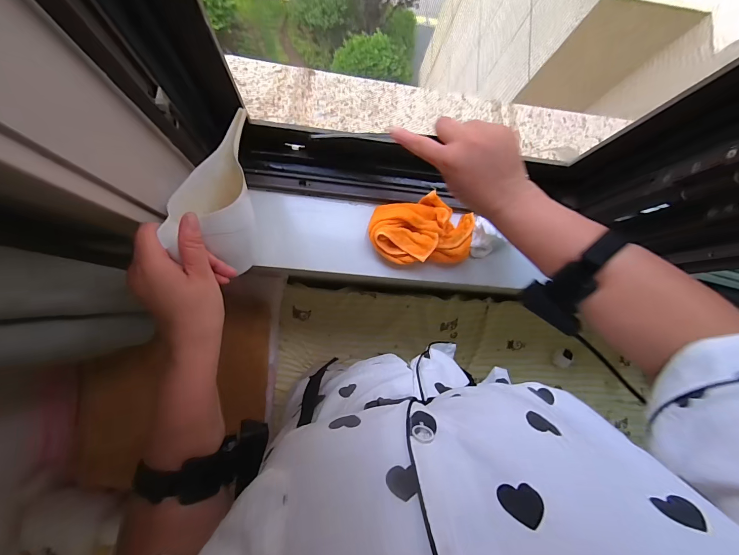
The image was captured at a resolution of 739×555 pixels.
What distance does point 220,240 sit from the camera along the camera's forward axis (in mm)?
384

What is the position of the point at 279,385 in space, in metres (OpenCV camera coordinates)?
(-0.232, 0.278, 0.871)

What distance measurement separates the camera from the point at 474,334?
3.018 ft

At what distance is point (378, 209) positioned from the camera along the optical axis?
1.651ft

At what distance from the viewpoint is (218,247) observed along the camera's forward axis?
0.384 m

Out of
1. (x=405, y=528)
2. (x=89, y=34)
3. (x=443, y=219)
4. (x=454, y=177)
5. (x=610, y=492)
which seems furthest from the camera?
(x=443, y=219)

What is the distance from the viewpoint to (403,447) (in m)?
0.226

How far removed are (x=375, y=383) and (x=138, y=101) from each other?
14.58 inches

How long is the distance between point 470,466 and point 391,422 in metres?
0.064

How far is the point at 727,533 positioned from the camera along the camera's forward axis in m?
0.176

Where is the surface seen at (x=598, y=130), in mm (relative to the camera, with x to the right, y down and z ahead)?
(431, -277, 635)

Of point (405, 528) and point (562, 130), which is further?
point (562, 130)

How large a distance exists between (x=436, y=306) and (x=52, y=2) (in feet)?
2.736

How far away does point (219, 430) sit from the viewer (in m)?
0.329

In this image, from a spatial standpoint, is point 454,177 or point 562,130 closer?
point 454,177

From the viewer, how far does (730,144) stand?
0.338 m

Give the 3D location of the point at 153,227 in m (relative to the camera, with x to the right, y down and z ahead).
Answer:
(-0.199, -0.046, 0.310)

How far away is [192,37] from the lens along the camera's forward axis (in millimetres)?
296

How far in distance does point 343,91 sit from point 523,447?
1.896ft

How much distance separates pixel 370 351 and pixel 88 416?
0.620 metres

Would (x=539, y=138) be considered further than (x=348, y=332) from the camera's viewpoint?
No

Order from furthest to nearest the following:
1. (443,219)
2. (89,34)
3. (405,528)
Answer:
(443,219)
(89,34)
(405,528)

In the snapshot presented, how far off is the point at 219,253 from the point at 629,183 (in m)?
0.541
